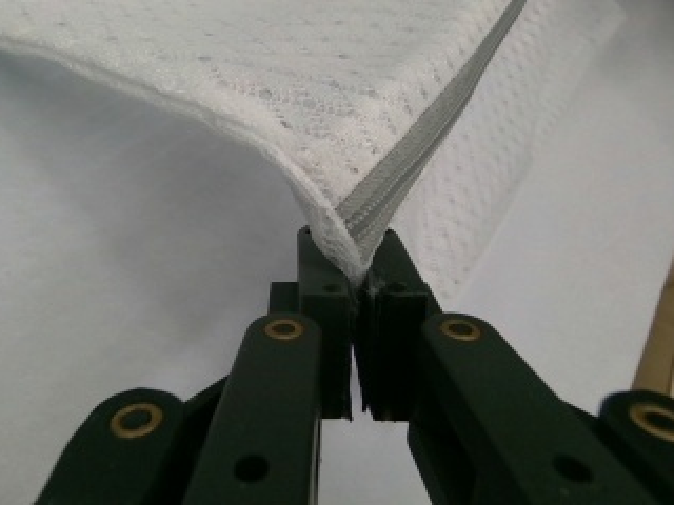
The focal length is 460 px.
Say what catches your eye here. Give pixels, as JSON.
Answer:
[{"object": "grey zipper", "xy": [424, 142]}]

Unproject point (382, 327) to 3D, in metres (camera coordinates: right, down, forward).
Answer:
(0.008, 0.013, 0.079)

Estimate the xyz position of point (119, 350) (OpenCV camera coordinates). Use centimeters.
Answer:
(-5.3, 2.4, 10.6)

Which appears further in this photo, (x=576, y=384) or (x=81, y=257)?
(x=576, y=384)

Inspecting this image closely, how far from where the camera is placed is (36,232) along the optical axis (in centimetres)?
10.4

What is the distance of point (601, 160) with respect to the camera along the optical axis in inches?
8.81

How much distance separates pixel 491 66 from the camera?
8.03 inches

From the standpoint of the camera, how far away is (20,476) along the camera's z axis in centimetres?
9.1

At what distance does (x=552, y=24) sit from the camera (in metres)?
0.235

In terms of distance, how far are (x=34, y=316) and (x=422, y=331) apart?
0.087m

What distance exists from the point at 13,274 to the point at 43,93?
47 millimetres

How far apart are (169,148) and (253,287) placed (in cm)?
4.6

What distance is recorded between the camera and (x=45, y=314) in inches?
3.96

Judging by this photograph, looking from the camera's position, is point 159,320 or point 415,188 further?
point 415,188

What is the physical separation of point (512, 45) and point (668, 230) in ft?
0.383

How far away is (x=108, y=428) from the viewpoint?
0.178 feet

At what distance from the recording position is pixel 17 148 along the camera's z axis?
0.106 m

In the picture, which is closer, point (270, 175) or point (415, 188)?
point (270, 175)
